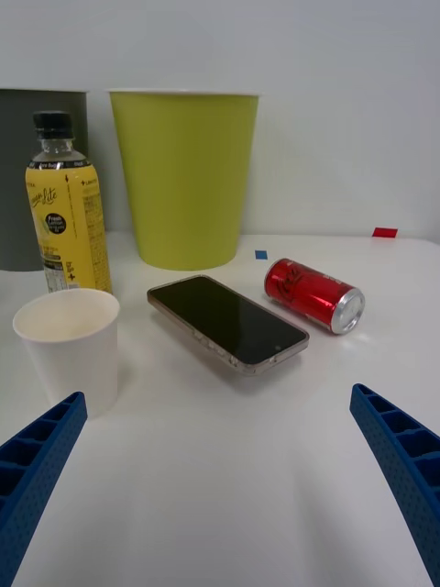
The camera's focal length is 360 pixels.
Q1. How broad is the red can near x=314, y=293? Answer in a sentence.
A1. Edge to edge, the red can near x=314, y=293 spans 5.2 cm.

Q2. How far is the green bin near x=183, y=176 to the white paper cup near x=69, y=348? Answer in a sentence.
A2. Between the green bin near x=183, y=176 and the white paper cup near x=69, y=348, the distance is 29.2 cm.

Q3. How far apart, point to point, are the yellow bottle near x=67, y=217 and the dark phone near x=226, y=323? Answer in a sentence.
A3. In the real scene, the yellow bottle near x=67, y=217 and the dark phone near x=226, y=323 are separated by 17.3 cm, point to point.

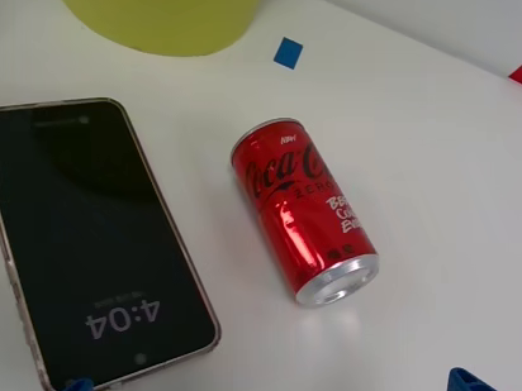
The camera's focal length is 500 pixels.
Q4. How far is the red can near x=304, y=210 to the phone near x=90, y=238? Answer in a sentence.
A4. Between the red can near x=304, y=210 and the phone near x=90, y=238, the distance is 11.1 cm.

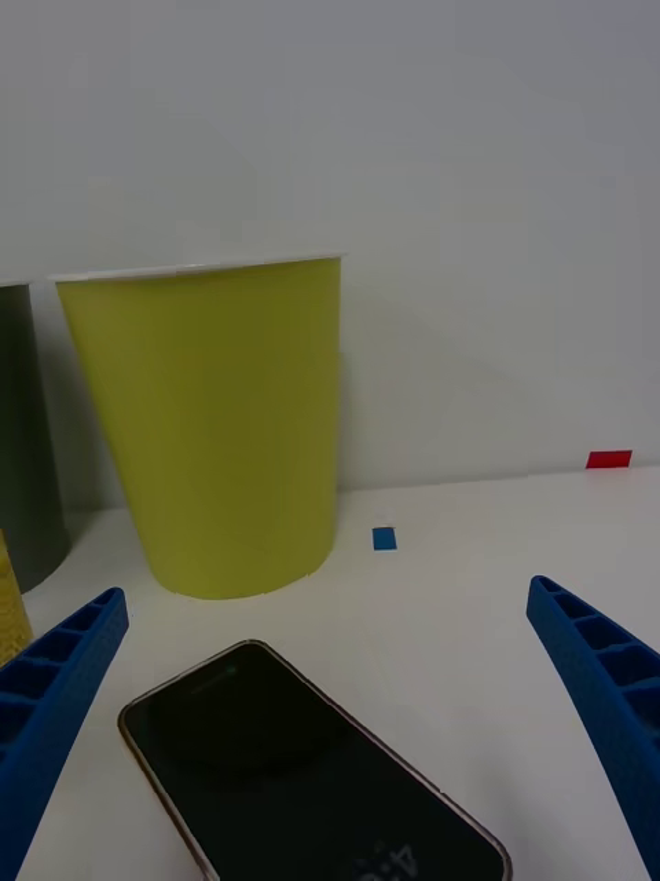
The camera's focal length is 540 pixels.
Q5. How far is the gray bin near x=21, y=441 to the green bin near x=219, y=426? Answer in a sentence.
A5. Between the gray bin near x=21, y=441 and the green bin near x=219, y=426, the distance is 16.7 cm.

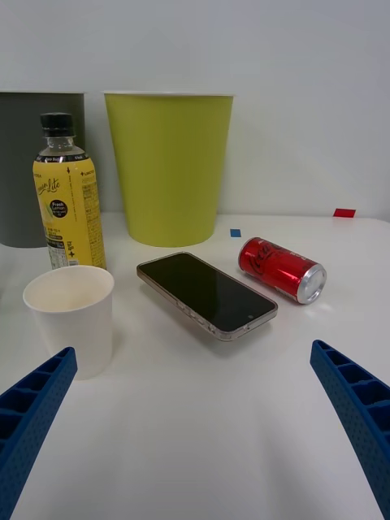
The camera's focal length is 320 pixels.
Q6. How far is the white paper cup near x=72, y=317 to the phone near x=208, y=294? Answer in a sentence.
A6. Between the white paper cup near x=72, y=317 and the phone near x=208, y=294, the distance is 14.6 cm.

